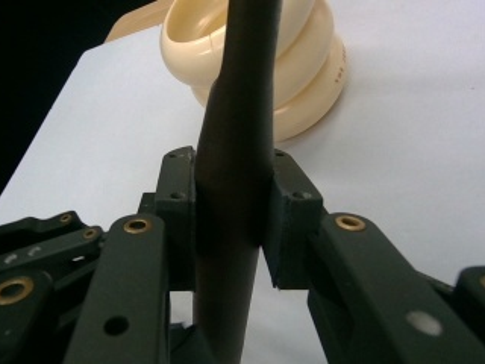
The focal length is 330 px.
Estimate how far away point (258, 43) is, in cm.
7.5
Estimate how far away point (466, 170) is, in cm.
16.4
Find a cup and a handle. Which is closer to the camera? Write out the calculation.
Cup: at (303, 69), depth ≈ 18.9 cm
Handle: at (237, 152), depth ≈ 8.3 cm
Compare the depths: 8.3 < 18.9
Answer: handle
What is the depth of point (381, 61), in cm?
22.2
